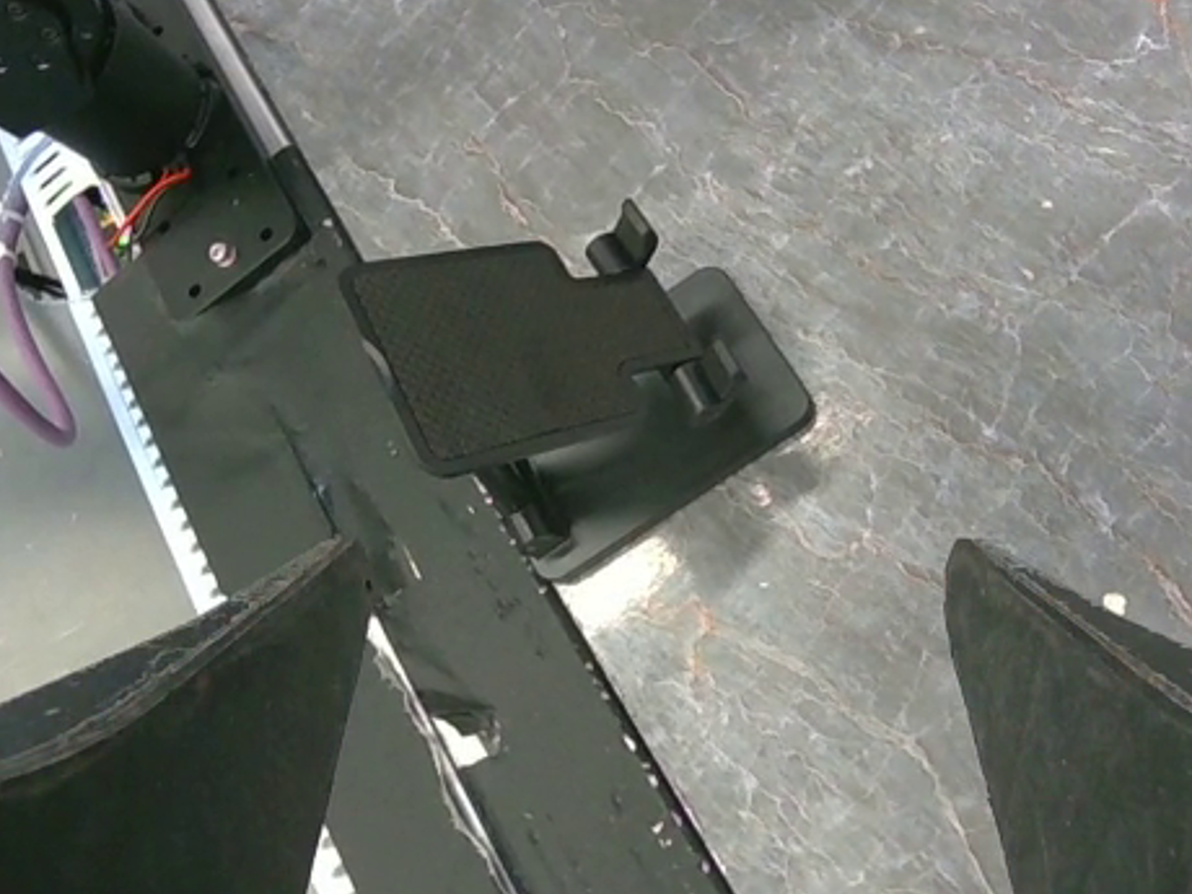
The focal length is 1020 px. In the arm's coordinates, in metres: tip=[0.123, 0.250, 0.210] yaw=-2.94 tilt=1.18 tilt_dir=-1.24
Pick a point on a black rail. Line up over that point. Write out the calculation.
Black rail: pixel (444, 680)
Where the gripper would land: (837, 659)
Error right in the image ≈ -0.140 m
Error up in the image ≈ -0.004 m
Image right, in the arm's axes = (cos(yaw), sin(yaw)) = (cos(-2.94), sin(-2.94)) = (-0.980, -0.200)
Image up, in the arm's axes = (-sin(yaw), cos(yaw)) = (0.200, -0.980)
Move = error right × image right + error up × image up = -0.140 × (-0.980, -0.200) + (-0.004) × (0.200, -0.980) = (0.136, 0.032) m
Goal = tip + move = (0.123, 0.250) + (0.136, 0.032) = (0.259, 0.282) m
Distance to move = √(0.136² + 0.032²) = 0.140 m
Lined up already (within 0.02 m)? 0.140 ≥ 0.02, so no
